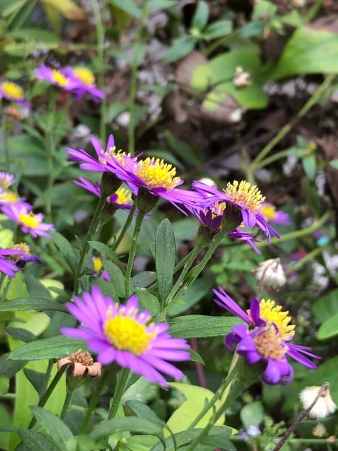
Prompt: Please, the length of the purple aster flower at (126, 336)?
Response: 1.3 inches

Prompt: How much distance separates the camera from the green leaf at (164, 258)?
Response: 9.9 inches

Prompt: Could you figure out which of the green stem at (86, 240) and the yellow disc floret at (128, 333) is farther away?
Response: the green stem

